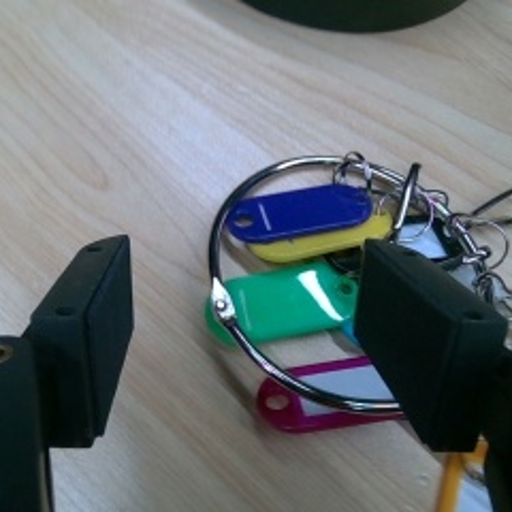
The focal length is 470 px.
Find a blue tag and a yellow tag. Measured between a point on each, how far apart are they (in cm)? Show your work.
Blue tag: at (299, 210), depth ≈ 15.0 cm
Yellow tag: at (310, 250), depth ≈ 14.2 cm
Difference across the image ≈ 1.3 cm
Depth difference = 15.0 - 14.2 = 0.8 cm
Total distance = √(difference across the image² + depth difference²) = √(1.3² + 0.8²) = 1.5 cm
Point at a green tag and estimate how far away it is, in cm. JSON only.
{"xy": [282, 299], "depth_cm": 14.2}
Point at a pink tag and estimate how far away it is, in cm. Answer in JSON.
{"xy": [284, 414], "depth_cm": 12.8}
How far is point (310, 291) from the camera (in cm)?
14.3
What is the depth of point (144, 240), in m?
0.155
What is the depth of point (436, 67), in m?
0.181
